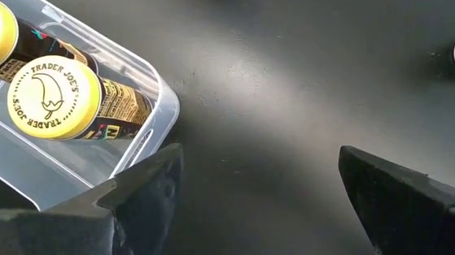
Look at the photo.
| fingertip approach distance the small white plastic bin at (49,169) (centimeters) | 11.6 |
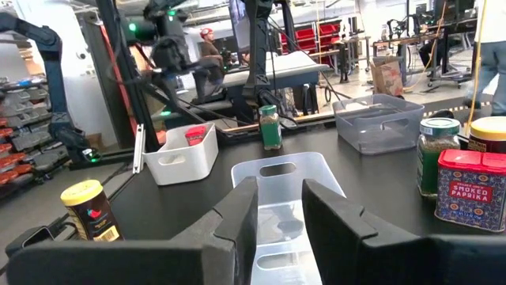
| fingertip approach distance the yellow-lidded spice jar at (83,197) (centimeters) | 19.9 |
